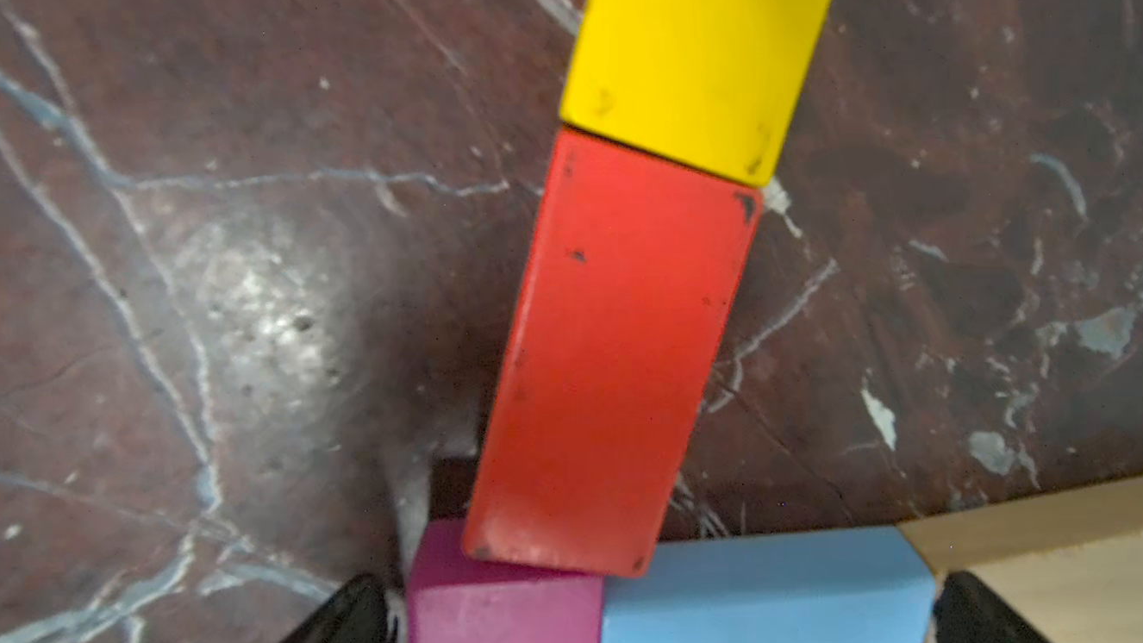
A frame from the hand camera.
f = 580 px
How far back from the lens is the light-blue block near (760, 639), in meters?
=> 0.101 meters
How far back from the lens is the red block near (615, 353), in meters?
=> 0.082 meters
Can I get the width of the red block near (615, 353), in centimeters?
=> 2.9 centimeters
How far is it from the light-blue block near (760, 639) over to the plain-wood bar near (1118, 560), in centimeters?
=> 7.3 centimeters
